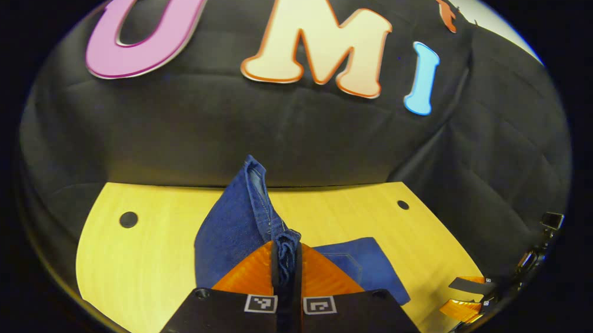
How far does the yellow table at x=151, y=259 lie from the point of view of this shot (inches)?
9.6in

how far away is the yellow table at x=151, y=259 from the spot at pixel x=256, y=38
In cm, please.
49.6cm

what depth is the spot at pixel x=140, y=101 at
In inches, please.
9.5in

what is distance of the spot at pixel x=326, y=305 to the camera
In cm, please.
5.7cm

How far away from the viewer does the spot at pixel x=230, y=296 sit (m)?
0.061m

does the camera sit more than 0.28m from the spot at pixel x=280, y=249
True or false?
false

